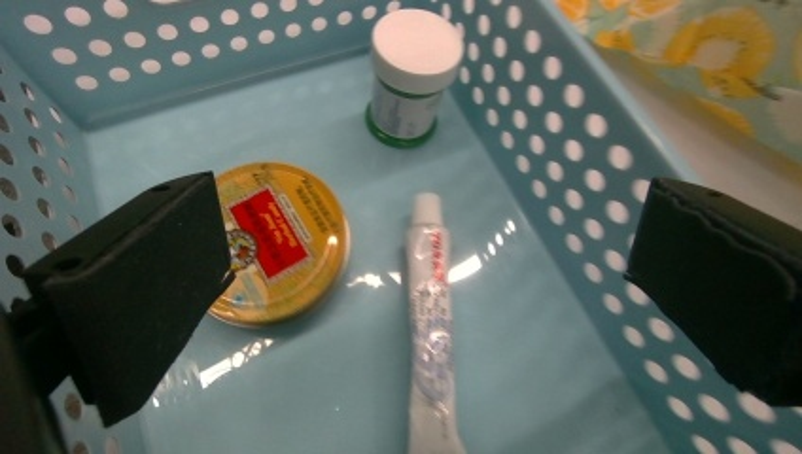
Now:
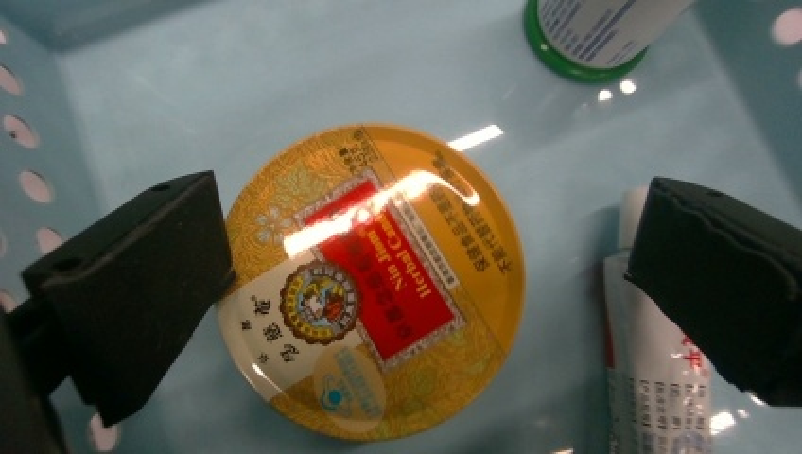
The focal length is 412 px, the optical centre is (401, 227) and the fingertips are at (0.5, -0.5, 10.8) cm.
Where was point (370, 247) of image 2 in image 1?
[265, 222]
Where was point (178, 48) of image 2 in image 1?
[161, 129]
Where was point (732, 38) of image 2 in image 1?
[477, 123]
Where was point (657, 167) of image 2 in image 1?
[442, 191]
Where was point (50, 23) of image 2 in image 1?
[84, 116]
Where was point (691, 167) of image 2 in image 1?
[462, 191]
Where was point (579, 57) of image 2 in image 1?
[391, 133]
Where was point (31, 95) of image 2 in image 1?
[71, 150]
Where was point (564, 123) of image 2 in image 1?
[386, 168]
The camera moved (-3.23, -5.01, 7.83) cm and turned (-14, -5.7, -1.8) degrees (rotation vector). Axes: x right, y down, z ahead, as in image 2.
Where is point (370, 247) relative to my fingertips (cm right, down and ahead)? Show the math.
Match in image 1: (265, 222)
Lens distortion: small
Without the rotation = (265, 222) rotated by (14, 5.7, 1.8) degrees = (307, 117)
Disparity in y = 117 − 247 = -130 px
Pixels from centre = 117 − 227 = -110 px
Depth = (focal length × move down − pixels from centre × move ahead) ÷ disparity = (412 × (-5.01) − (-110) × 7.83) ÷ (-130) = (-2064.12 − (-861.3)) ÷ (-130) = -1202.82 ÷ (-130) = 9.3 cm
Right of the camera = (x − centre x) × depth ÷ focal length = (370 − 401) × 9.3 ÷ 412 = -0.7 cm
Down from the camera = (y − centre y) × depth ÷ focal length = (247 − 227) × 9.3 ÷ 412 = 0.5 cm
From the fingertips = (right, down, depth) − fingertips = (-0.7, 0.5, 9.3) − (0.5, -0.5, 10.8) = (-1.2, 1.0, -1.5) cm
Between the fingers? yes
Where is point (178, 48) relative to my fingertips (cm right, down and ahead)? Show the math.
Match in image 1: (161, 129)
Lens distortion: small
Without the rotation = (161, 129) rotated by (14, 5.7, 1.8) degrees = (199, 15)
Disparity in y = 15 − 48 = -33 px
Pixels from centre = 15 − 227 = -212 px
Depth = (focal length × move down − pixels from centre × move ahead) ÷ disparity = (412 × (-5.01) − (-212) × 7.83) ÷ (-33) = (-2064.12 − (-1659.96)) ÷ (-33) = -404.16 ÷ (-33) = 12.2 cm
Right of the camera = (x − centre x) × depth ÷ focal length = (178 − 401) × 12.2 ÷ 412 = -6.6 cm
Down from the camera = (y − centre y) × depth ÷ focal length = (48 − 227) × 12.2 ÷ 412 = -5.3 cm
From the fingertips = (right, down, depth) − fingertips = (-6.6, -5.3, 12.2) − (0.5, -0.5, 10.8) = (-7.1, -4.8, 1.4) cm
Between the fingers? no
